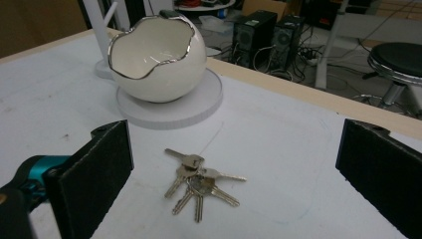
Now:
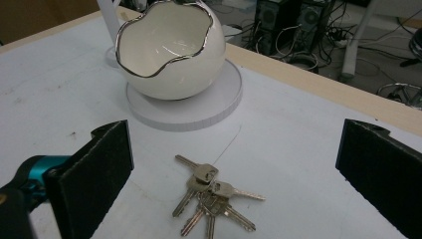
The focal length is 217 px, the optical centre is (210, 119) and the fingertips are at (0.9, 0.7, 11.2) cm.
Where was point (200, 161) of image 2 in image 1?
[187, 152]
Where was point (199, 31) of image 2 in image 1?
[182, 43]
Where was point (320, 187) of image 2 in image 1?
[296, 169]
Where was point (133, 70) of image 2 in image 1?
[125, 73]
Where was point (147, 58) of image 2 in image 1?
[136, 66]
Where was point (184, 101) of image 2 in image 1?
[170, 103]
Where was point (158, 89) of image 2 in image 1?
[147, 90]
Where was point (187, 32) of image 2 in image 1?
[172, 44]
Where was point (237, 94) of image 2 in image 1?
[218, 96]
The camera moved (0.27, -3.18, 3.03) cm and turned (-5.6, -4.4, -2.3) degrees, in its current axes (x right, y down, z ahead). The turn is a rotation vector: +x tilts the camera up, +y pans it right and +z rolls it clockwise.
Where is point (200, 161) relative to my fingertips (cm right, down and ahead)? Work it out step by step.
Match in image 1: (187, 152)
Lens distortion: small
With the camera's turn undone = (187, 152) rotated by (5.6, 4.4, 2.3) degrees = (203, 130)
Disparity in y = 130 - 161 = -31 px
Pixels from centre = 130 - 119 = 11 px
Depth = (focal length × move down - pixels from centre × move ahead) / disparity = (217 × (-3.18) - 11 × 3.03) / (-31) = (-690.06 - 33.33) / (-31) = -723.39 / (-31) = 23.3 cm
Right of the camera = (x - centre x) × depth / focal length = (200 - 210) × 23.3 / 217 = -1.1 cm
Down from the camera = (y - centre y) × depth / focal length = (161 - 119) × 23.3 / 217 = 4.5 cm
Offset = (right, down, depth) - fingertips = (-1.1, 4.5, 23.3) - (0.9, 0.7, 11.2) = (-2.0, 3.8, 12.1) cm
Would the fingertips close on that exact spot? no
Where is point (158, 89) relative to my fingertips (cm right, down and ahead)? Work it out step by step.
Match in image 1: (147, 90)
Lens distortion: small
With the camera's turn undone = (147, 90) rotated by (5.6, 4.4, 2.3) degrees = (165, 67)
Disparity in y = 67 - 89 = -22 px
Pixels from centre = 67 - 119 = -52 px
Depth = (focal length × move down - pixels from centre × move ahead) / disparity = (217 × (-3.18) - (-52) × 3.03) / (-22) = (-690.06 - (-157.56)) / (-22) = -532.5 / (-22) = 24.2 cm
Right of the camera = (x - centre x) × depth / focal length = (158 - 210) × 24.2 / 217 = -5.8 cm
Down from the camera = (y - centre y) × depth / focal length = (89 - 119) × 24.2 / 217 = -3.3 cm
Offset = (right, down, depth) - fingertips = (-5.8, -3.3, 24.2) - (0.9, 0.7, 11.2) = (-6.7, -4.0, 13.0) cm
Would the fingertips close on that exact spot? no
